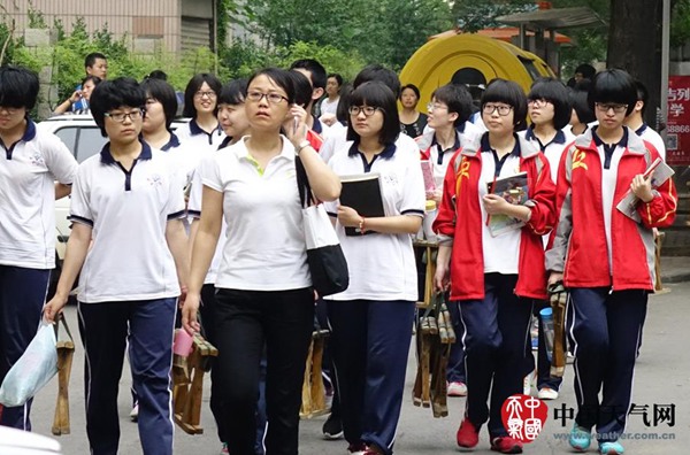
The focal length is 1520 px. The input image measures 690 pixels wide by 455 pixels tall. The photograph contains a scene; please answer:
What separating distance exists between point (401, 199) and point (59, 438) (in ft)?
8.14

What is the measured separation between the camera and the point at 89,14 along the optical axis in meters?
30.5

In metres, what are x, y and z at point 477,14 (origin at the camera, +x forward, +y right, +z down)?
(36.56, 3.20, -5.14)

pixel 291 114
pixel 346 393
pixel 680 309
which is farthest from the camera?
pixel 680 309

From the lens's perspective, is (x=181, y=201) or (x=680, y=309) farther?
(x=680, y=309)

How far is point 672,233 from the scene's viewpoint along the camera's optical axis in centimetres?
1814

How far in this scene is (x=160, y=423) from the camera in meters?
6.80

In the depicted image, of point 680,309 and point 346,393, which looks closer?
point 346,393

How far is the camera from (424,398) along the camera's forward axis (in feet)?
25.6

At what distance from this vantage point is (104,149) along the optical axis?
22.6 feet

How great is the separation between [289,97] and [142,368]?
143 centimetres

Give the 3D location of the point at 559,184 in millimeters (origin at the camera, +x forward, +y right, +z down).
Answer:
(7703, 1090, -219)

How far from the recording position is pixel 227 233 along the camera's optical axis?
6406mm

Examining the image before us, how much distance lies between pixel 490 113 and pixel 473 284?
890 millimetres

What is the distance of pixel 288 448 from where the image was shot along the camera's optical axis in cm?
628

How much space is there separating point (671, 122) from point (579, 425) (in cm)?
1329

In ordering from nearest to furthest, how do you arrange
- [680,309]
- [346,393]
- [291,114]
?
1. [291,114]
2. [346,393]
3. [680,309]

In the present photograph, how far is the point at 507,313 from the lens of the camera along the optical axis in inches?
304

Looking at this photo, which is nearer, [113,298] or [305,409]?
[113,298]

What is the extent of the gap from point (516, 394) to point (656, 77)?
1276 cm

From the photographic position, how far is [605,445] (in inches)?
302

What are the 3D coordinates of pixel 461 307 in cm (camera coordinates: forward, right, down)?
(777, 60, 41)

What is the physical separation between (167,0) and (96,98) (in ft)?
80.0
